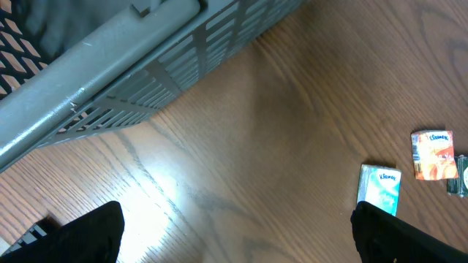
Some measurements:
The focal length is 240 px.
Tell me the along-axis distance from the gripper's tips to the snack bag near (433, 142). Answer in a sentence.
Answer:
To be level with the snack bag near (433, 142), the gripper must still advance 242 millimetres.
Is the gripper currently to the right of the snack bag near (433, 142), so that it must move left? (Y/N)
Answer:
N.
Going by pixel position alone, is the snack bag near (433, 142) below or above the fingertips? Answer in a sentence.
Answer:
In the 2D image, the snack bag near (433, 142) is above the fingertips.
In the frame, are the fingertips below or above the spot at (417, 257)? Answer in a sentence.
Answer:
The fingertips appear above the spot at (417, 257) in the frame.
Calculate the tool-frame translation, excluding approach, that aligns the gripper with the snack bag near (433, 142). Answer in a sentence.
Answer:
The sideways and vertical offset from the gripper's axis to the snack bag near (433, 142) is 298 millimetres right and 97 millimetres down.
